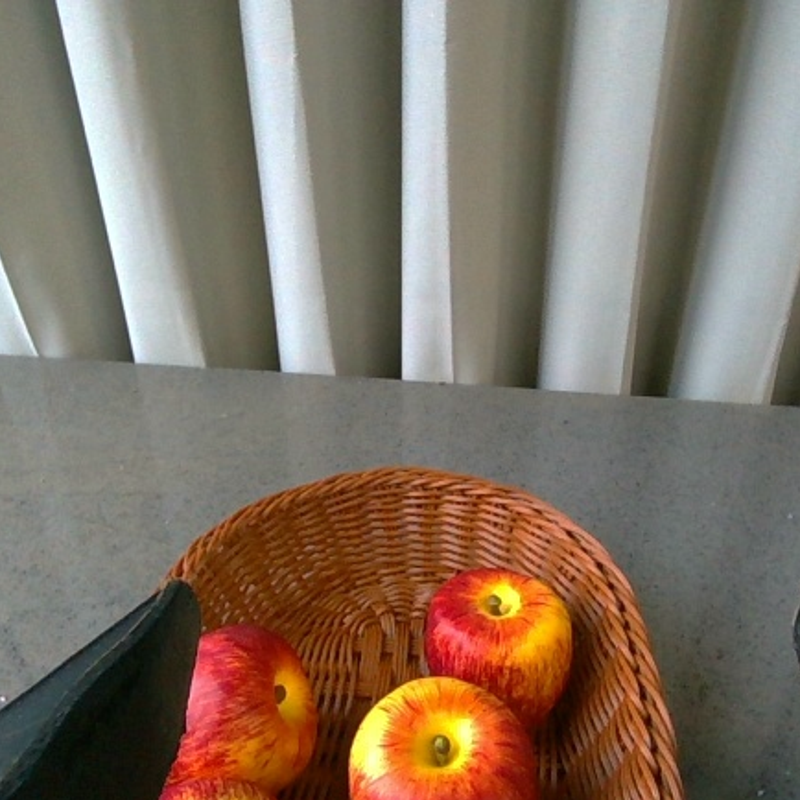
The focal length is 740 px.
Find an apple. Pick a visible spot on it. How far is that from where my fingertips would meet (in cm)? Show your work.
Where the fingertips would meet: pixel (486, 607), depth ≈ 10.2 cm
Apple: pixel (443, 760), depth ≈ 27.1 cm
Forward = object depth - fingertip depth = 27.1 - 10.2 = 16.9 cm
Right of the fingertips ≈ -0.1 cm
Down from the fingertips ≈ 9.2 cm
Straight-line distance = sqrt(forward^2 + right^2 + down^2) = sqrt(16.9^2 + (-0.1)^2 + 9.2^2) = 19.2 cm
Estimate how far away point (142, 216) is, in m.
0.62
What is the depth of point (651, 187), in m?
0.57
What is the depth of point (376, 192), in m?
0.63
